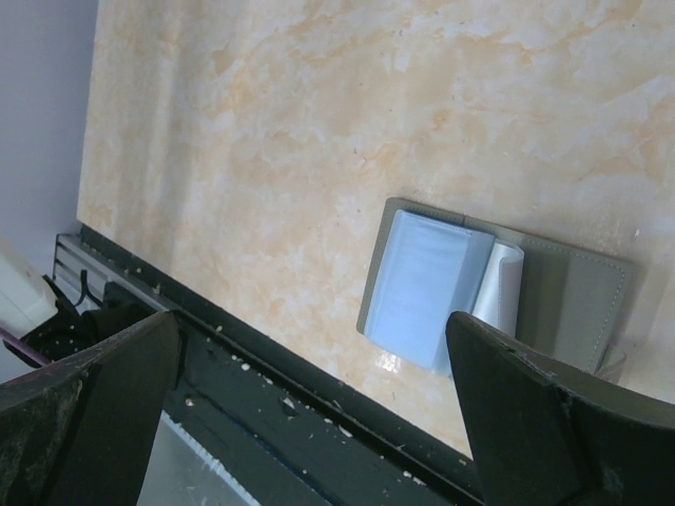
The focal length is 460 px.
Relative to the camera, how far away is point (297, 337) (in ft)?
1.286

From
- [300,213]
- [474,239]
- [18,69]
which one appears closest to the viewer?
[474,239]

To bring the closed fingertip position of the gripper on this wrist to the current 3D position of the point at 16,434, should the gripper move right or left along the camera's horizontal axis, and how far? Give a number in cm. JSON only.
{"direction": "left", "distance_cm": 4.0}

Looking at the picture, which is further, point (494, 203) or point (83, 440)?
point (494, 203)

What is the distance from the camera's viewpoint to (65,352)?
0.452m

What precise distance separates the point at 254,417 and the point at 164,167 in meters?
0.303

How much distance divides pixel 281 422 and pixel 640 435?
37.8cm

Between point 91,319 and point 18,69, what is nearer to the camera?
point 91,319

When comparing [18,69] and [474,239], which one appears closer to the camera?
[474,239]

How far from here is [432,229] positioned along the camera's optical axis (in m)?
0.293

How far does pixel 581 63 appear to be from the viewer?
0.253m

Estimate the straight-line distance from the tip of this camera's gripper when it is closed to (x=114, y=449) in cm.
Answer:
6.8

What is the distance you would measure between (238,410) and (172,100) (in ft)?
1.145

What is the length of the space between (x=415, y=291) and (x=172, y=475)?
396 mm

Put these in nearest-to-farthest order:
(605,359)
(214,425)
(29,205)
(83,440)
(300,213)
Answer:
(83,440), (605,359), (300,213), (214,425), (29,205)

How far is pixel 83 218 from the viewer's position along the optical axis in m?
0.674

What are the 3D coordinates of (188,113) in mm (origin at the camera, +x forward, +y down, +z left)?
(495, -153, 164)

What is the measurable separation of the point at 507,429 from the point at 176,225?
471 mm

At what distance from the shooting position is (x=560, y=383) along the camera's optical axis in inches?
3.43

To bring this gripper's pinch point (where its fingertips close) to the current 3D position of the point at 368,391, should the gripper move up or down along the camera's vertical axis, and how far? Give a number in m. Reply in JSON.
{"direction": "down", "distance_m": 0.083}

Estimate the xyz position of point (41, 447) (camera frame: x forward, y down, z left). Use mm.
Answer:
(73, 32, 49)

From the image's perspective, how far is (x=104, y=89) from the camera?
62.6 centimetres

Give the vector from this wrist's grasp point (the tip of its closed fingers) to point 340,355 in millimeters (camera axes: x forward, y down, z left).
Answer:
(214, 60, -11)

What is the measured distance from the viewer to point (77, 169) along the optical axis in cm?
73.2

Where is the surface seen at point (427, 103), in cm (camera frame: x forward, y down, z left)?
(31.3, -10.2, -6.1)

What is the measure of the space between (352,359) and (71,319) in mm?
312

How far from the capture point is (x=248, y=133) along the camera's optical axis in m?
0.432
